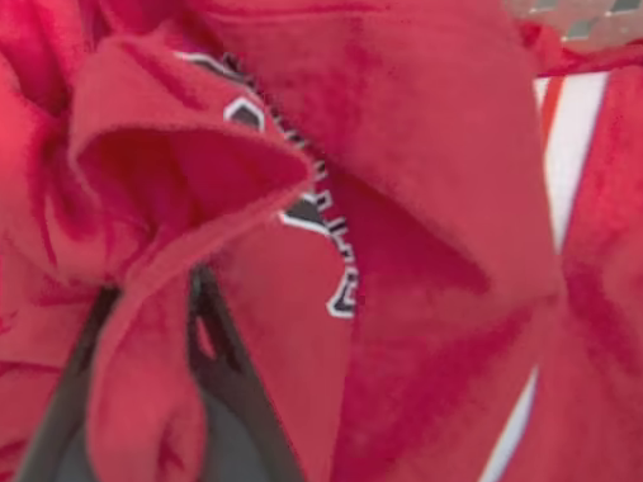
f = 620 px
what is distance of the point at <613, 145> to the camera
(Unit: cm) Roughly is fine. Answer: 19 cm, roughly.
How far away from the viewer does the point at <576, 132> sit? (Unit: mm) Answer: 193 mm from the camera.
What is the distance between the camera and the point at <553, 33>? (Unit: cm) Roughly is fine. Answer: 21 cm from the camera.
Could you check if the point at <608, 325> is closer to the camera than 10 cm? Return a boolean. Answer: false
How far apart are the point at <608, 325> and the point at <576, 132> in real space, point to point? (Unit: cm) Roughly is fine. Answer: About 5 cm apart.
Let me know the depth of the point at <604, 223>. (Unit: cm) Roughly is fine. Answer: Roughly 19 cm.
